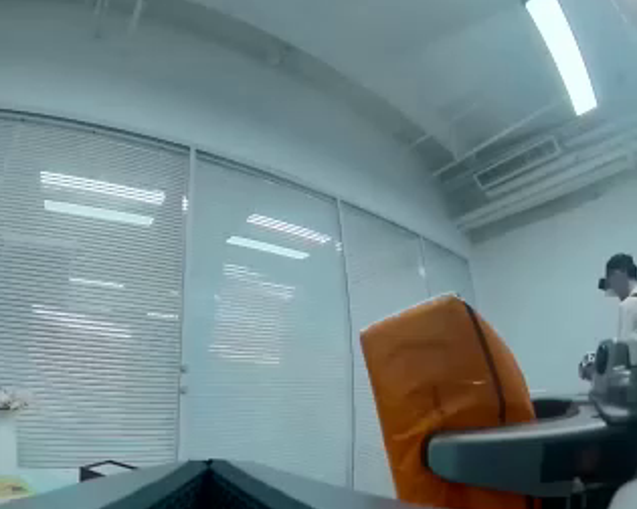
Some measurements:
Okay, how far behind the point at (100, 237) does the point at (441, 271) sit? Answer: Looks like 2.07 m.
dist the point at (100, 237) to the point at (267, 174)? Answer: My estimate is 1.09 m.
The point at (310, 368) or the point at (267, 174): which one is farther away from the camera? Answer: It would be the point at (267, 174).
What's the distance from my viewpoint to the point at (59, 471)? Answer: Close to 0.60 m.
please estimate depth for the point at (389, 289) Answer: 2.39 m from the camera.
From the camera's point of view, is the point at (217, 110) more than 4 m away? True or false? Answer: false
